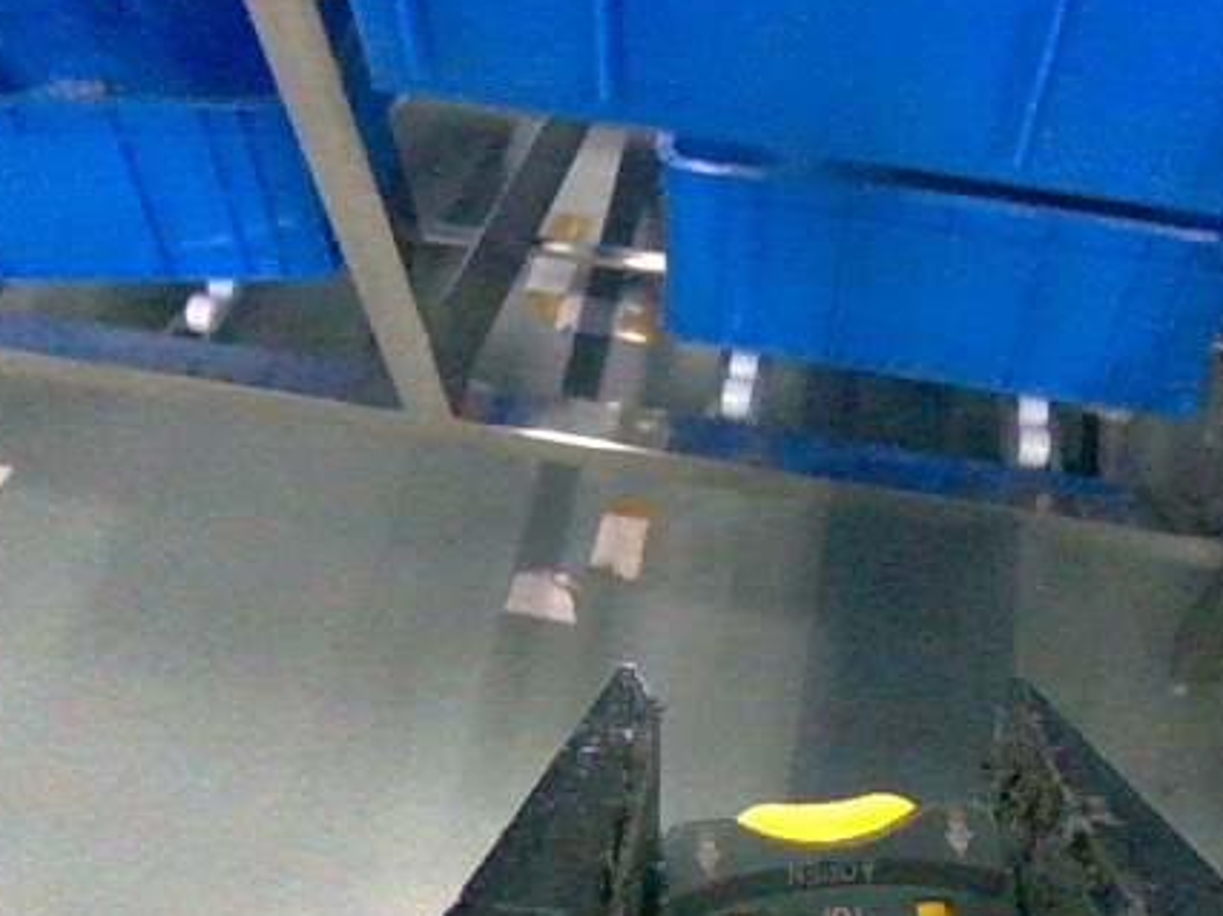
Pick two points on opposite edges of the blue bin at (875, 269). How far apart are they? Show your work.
Physical span ~ 40.1 cm
Endpoints: (668, 238), (1221, 323)
Span in the image = sqrt((1221 - 668)**2 + (323 - 238)**2) = 559 px
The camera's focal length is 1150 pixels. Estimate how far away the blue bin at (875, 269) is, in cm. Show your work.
Depth = focal length * physical span / span in the image = 1150 * 40.1 / 559 = 82.5 cm
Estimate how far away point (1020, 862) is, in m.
0.086
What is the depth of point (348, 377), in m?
0.886
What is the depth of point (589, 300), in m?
1.267
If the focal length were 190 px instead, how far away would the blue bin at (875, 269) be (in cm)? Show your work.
Depth = focal length * physical span / span in the image = 190 * 40.1 / 559 = 13.6 cm
